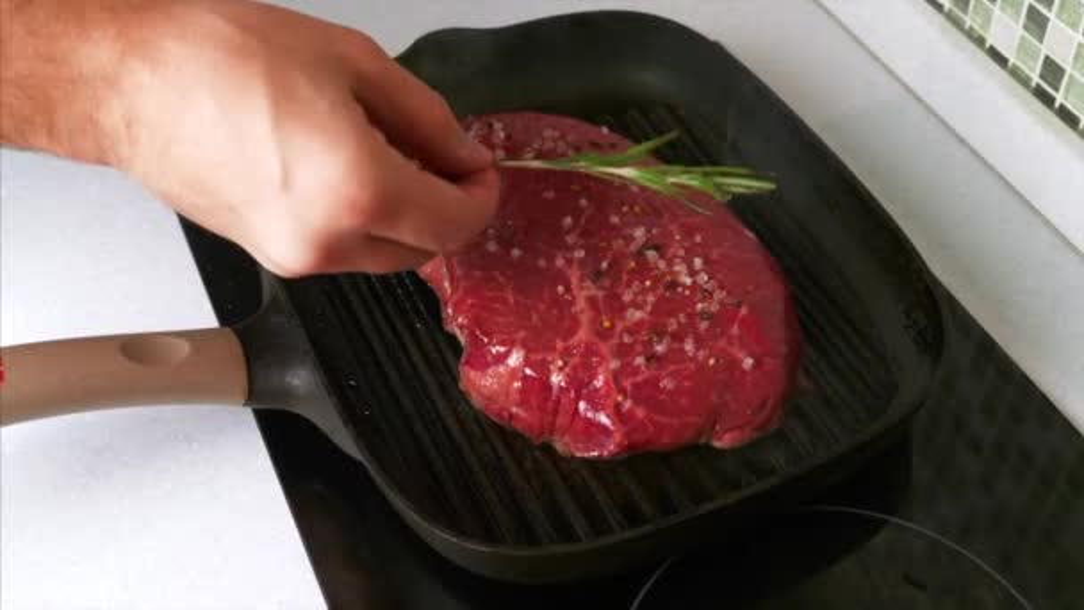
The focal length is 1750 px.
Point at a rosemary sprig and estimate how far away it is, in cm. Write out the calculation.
Position in the image: (656, 175)
Endpoints: (503, 161), (774, 186)
Span in pixels = sqrt((774 - 503)**2 + (186 - 161)**2) = 272 px
Real span ~ 11.9 cm
Distance from the camera = focal length * real span / span in pixels = 1750 * 11.9 / 272 = 76.6 cm
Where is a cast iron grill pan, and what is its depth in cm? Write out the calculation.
Position in the image: (669, 489)
Endpoints: (380, 484), (845, 173)
Span in pixels = sqrt((845 - 380)**2 + (484 - 173)**2) = 559 px
Real span ~ 25.2 cm
Distance from the camera = focal length * real span / span in pixels = 1750 * 25.2 / 559 = 78.9 cm
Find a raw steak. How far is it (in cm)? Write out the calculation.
Position in the image: (612, 307)
Endpoints: (487, 229), (780, 414)
Span in pixels = sqrt((780 - 487)**2 + (414 - 229)**2) = 347 px
Real span ~ 15.2 cm
Distance from the camera = focal length * real span / span in pixels = 1750 * 15.2 / 347 = 76.7 cm
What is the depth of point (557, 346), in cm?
76.4
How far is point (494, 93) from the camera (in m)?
0.905
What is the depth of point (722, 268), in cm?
78.7
